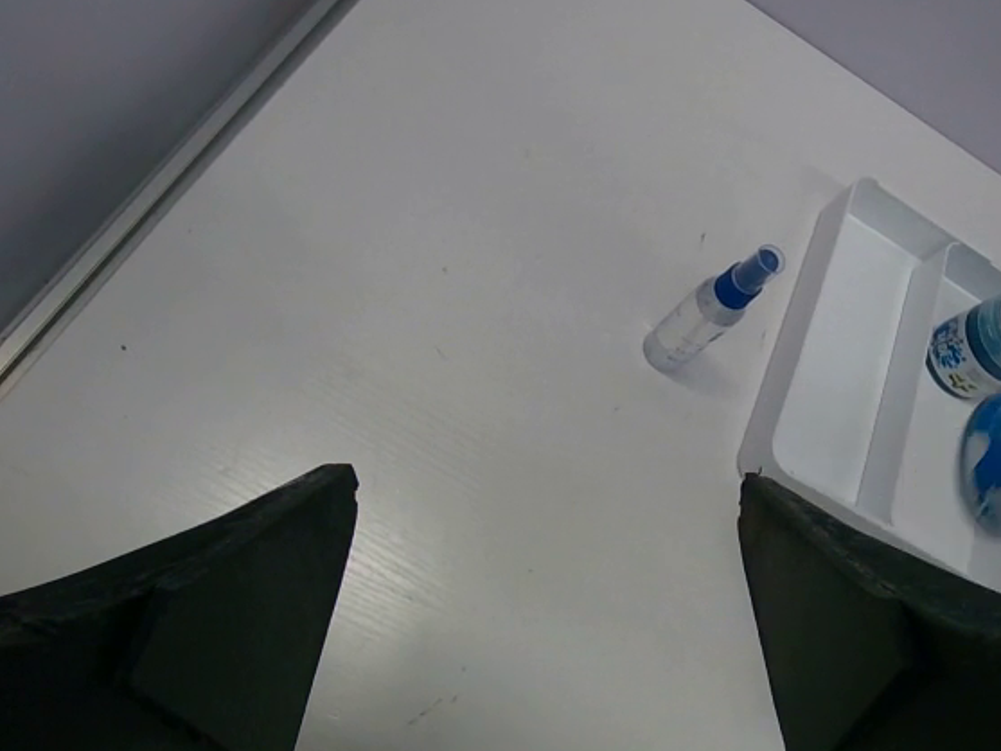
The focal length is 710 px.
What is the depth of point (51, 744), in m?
0.065
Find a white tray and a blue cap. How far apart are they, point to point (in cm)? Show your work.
White tray: at (852, 426), depth ~ 51.1 cm
Blue cap: at (744, 279), depth ~ 37.8 cm
Offset across the image ~ 13.9 cm
Depth offset = 51.1 - 37.8 = 13.3 cm
Total distance = sqrt(offset across the image**2 + depth offset**2) = sqrt(13.9**2 + 13.3**2) = 19.2 cm
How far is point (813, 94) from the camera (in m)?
0.616
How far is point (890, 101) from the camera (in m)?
0.649
